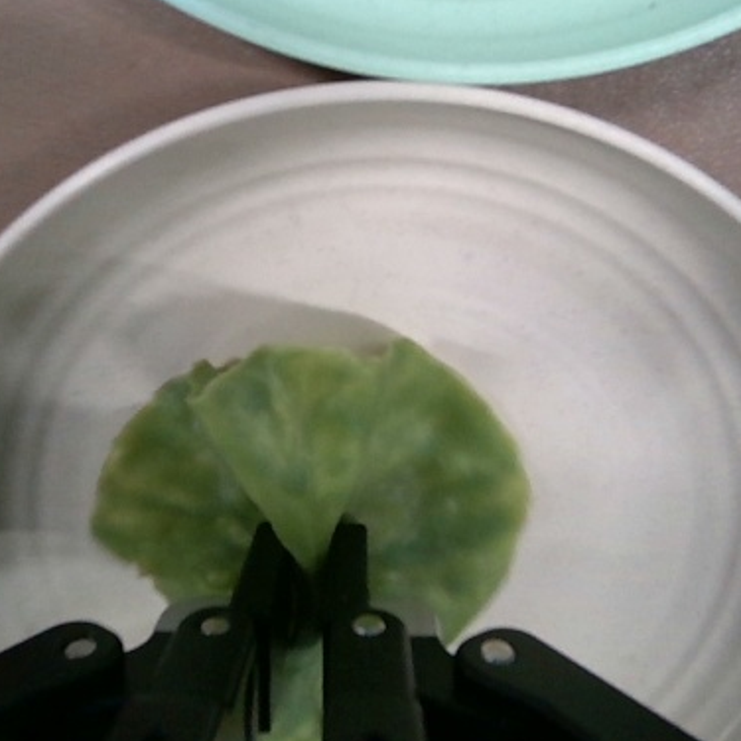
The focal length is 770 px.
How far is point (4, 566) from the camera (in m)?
0.17
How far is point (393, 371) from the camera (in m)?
0.15
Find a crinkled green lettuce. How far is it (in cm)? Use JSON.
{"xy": [292, 438], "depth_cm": 14.5}
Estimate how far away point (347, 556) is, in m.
0.14
